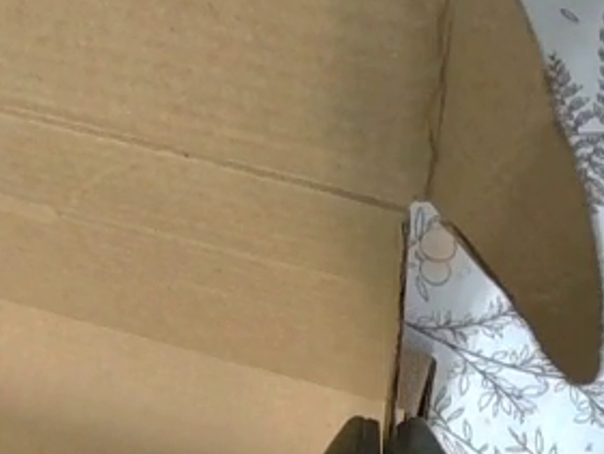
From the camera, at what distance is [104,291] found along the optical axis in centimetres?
19.0

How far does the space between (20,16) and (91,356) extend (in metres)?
0.160

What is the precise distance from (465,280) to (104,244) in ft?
0.379

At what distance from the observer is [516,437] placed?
0.261 m

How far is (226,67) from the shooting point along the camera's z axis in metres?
0.135

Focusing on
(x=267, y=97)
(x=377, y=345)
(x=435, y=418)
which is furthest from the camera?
(x=435, y=418)

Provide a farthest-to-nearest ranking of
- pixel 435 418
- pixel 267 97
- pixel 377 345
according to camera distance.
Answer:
1. pixel 435 418
2. pixel 377 345
3. pixel 267 97

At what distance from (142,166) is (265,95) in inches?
1.15

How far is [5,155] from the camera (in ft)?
0.542

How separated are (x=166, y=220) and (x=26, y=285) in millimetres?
48

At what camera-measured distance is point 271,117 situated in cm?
13.9

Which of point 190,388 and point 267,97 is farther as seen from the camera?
point 190,388

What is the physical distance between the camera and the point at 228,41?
0.431 ft

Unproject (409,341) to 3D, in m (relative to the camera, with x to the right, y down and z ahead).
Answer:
(0.032, 0.033, 0.266)

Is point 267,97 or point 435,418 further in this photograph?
point 435,418

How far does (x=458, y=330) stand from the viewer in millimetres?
260

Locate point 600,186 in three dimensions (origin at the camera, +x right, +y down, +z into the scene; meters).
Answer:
(0.079, -0.011, 0.240)

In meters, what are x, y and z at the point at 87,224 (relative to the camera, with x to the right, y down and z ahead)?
(-0.038, 0.000, 0.174)

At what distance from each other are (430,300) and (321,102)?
137 millimetres

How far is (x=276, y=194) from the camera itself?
0.150 meters

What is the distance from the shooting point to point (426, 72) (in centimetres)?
12.6

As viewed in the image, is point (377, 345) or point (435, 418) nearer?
point (377, 345)

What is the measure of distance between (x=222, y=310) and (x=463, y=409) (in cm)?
10.9
